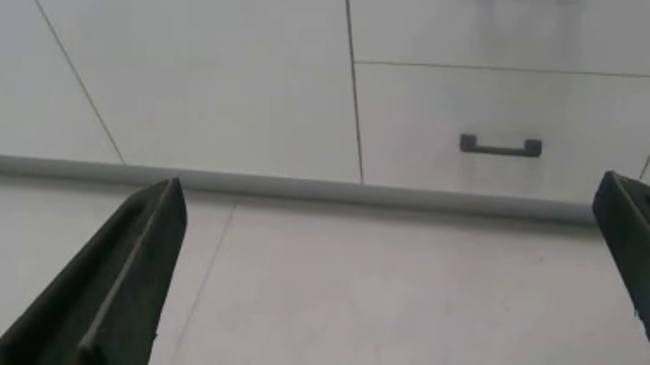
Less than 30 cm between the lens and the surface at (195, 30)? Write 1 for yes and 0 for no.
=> 0
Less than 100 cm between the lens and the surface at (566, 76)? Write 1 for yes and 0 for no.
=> 1
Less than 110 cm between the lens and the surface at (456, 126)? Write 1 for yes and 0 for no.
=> 1
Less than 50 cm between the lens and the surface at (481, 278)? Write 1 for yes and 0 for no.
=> 0
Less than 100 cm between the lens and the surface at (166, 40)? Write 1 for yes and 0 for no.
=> 1
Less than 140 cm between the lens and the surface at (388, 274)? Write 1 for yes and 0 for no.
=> 1
